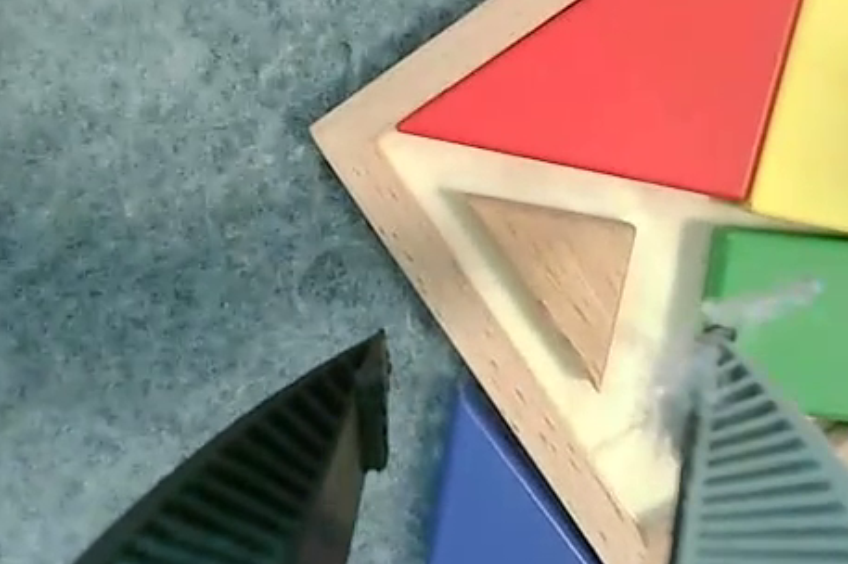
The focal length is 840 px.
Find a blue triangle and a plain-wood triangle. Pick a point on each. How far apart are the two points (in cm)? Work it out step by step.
Blue triangle: at (514, 525), depth ≈ 17.5 cm
Plain-wood triangle: at (563, 273), depth ≈ 17.1 cm
Gap across the image ≈ 5.3 cm
Depth gap = 17.5 - 17.1 = 0.4 cm
Distance = √(gap across the image² + depth gap²) = √(5.3² + 0.4²) = 5.3 cm
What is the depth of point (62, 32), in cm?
17.7
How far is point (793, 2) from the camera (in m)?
0.153
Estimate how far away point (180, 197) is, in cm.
18.0
